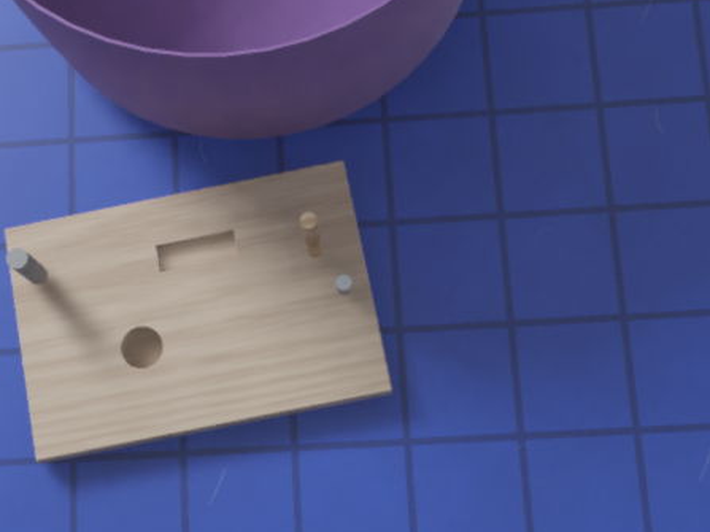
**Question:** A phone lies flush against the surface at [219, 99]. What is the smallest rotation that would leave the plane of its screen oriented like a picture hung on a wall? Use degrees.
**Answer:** 3 degrees

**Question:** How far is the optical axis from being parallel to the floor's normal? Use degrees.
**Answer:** 12 degrees

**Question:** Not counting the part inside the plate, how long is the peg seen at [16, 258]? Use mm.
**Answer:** 29 millimeters

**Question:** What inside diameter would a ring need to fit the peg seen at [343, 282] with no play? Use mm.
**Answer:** 6 millimeters

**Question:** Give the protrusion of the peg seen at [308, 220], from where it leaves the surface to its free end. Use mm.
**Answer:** 46 millimeters

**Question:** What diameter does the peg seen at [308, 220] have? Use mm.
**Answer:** 6 millimeters

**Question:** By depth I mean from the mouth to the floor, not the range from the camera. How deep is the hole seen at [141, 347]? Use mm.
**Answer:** 9 millimeters

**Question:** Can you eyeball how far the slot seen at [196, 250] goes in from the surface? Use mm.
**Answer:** 3 millimeters

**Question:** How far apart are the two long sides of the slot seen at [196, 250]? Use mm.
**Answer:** 10 millimeters

